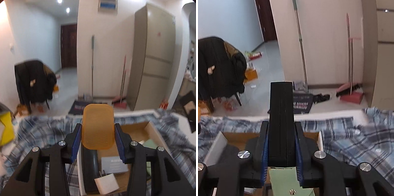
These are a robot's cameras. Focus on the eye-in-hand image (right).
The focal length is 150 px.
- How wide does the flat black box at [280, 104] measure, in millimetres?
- around 18 millimetres
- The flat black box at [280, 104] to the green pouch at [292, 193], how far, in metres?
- around 0.189 metres
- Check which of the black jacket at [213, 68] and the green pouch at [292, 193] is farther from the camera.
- the black jacket
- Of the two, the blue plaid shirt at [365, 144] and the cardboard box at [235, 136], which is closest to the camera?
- the blue plaid shirt
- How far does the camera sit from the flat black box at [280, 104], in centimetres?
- around 11.7 centimetres
